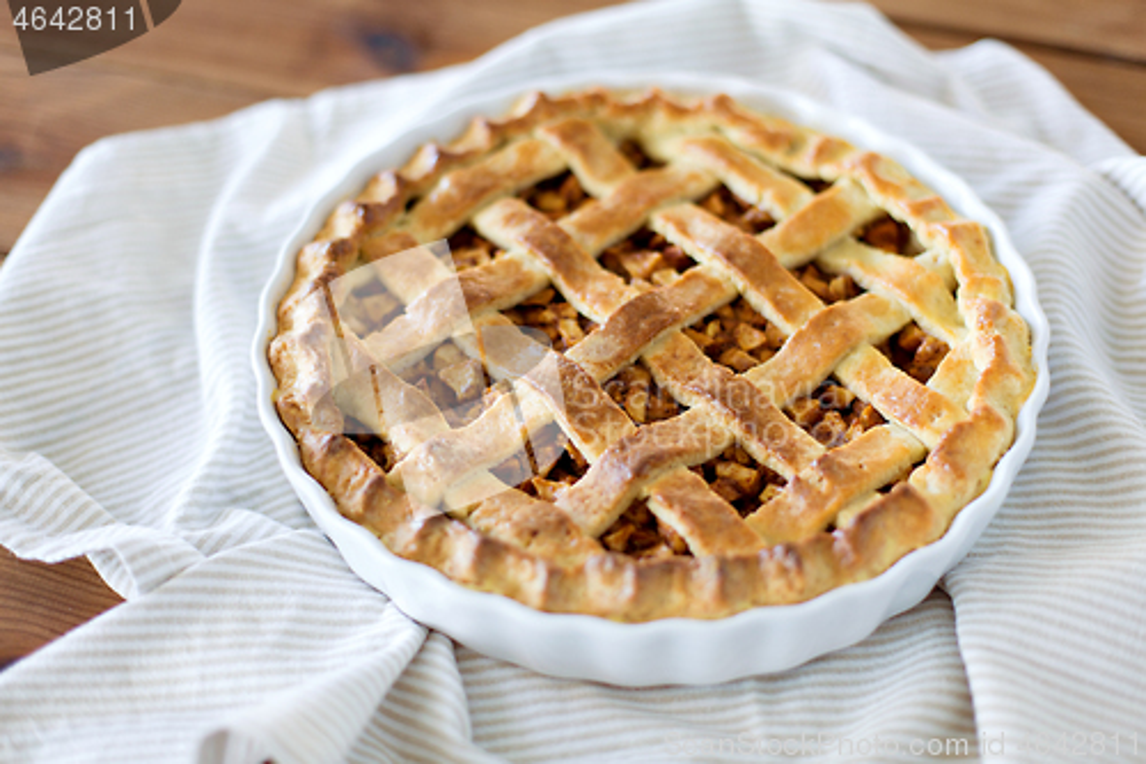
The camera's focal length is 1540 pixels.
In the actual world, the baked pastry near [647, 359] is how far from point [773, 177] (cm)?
About 11.8 cm.

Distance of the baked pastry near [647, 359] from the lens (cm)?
Depth: 58.1 cm.

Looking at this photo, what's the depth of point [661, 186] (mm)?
Roughly 644 mm.

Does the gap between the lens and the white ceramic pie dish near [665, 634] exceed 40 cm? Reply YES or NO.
YES.

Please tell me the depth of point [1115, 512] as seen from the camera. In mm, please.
Depth: 567 mm.

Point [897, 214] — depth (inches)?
Roughly 25.0 in from the viewpoint.

